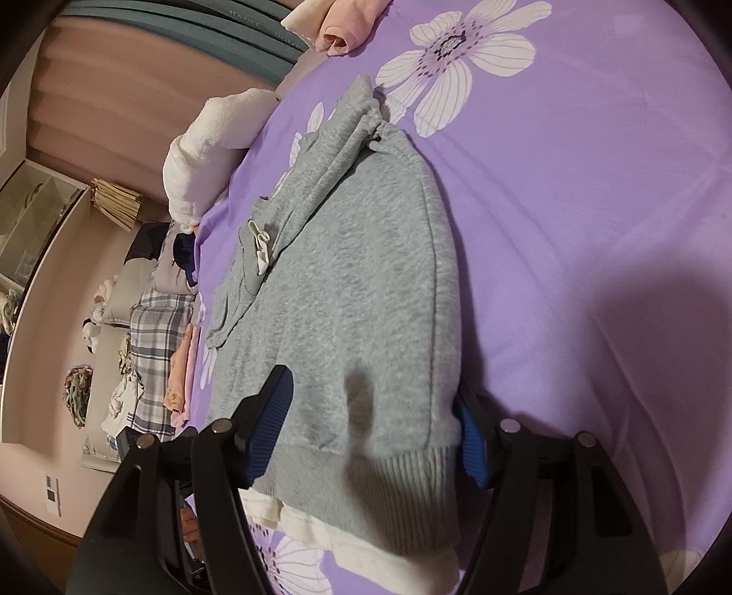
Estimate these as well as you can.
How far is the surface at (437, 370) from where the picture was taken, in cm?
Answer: 9.4 cm
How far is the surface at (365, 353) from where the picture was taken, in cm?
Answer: 14.0 cm
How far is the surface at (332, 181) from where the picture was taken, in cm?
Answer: 23.5 cm
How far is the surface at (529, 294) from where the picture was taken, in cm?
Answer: 9.0 cm
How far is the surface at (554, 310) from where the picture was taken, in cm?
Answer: 8.1 cm
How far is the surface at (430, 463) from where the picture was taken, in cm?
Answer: 8.2 cm
